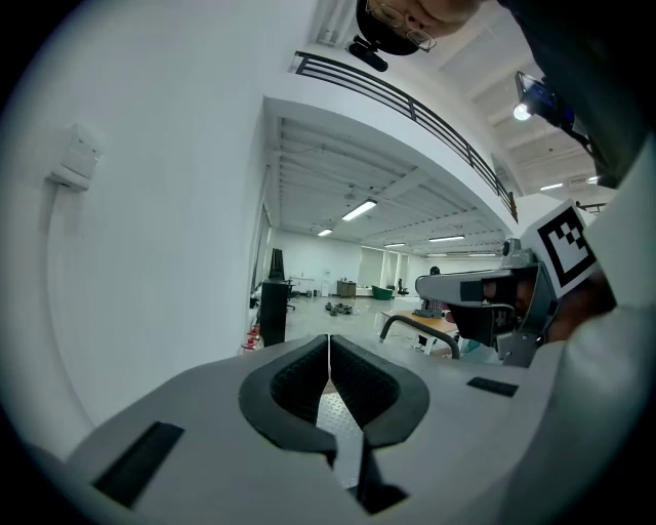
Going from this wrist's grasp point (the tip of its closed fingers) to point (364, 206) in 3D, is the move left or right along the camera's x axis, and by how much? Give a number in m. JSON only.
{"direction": "right", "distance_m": 0.671}

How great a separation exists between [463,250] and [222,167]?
8.214 m

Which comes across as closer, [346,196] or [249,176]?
[249,176]

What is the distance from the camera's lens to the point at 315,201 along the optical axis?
137.79 inches

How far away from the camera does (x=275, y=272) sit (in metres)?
5.158

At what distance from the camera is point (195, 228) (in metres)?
0.548

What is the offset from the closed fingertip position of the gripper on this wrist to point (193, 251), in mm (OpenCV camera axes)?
(-600, -92, 449)

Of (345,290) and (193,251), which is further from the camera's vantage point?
(345,290)

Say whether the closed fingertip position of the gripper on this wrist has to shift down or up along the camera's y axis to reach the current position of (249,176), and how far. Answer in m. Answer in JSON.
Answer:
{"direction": "up", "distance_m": 0.809}

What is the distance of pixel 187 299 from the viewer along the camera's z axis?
525 millimetres

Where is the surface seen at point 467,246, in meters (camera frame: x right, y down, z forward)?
(5.946, -0.588, 5.186)

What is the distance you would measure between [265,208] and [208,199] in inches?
110.82

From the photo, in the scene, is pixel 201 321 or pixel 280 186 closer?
pixel 201 321

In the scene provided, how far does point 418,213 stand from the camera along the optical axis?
3.249 m

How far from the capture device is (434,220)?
3409 millimetres

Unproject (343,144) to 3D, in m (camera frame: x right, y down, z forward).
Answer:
(0.206, -1.420, 1.616)

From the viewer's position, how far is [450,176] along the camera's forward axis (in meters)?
1.444

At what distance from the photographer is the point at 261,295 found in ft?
7.143

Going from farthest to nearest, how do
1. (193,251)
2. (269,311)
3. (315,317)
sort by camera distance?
(315,317) → (269,311) → (193,251)

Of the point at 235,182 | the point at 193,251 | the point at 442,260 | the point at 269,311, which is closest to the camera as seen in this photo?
the point at 193,251

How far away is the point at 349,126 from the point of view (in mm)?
1112

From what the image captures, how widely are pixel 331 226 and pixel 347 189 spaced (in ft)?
8.338

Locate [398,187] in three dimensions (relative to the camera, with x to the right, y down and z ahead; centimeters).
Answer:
(116.3, -120.1, 225.8)

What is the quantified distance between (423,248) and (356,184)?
216.88 inches

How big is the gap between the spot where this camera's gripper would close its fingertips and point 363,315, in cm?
490.3

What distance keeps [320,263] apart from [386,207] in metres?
3.753

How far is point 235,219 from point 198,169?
65.0 centimetres
